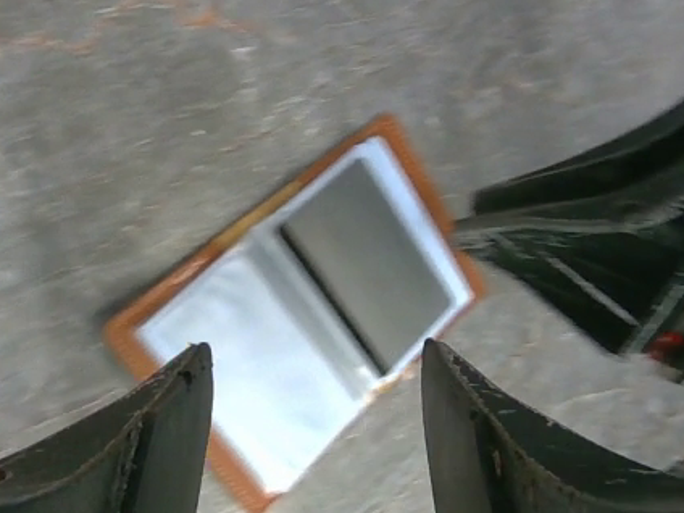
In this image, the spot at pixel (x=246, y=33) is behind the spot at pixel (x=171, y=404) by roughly 15.5cm.
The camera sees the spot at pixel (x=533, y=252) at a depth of 23.6cm.
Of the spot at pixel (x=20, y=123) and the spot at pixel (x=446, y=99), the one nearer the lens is the spot at pixel (x=20, y=123).
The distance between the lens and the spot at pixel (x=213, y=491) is 26.0cm.
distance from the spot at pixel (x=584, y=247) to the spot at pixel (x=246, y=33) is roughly 15.8cm
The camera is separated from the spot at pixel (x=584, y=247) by 22.1cm.
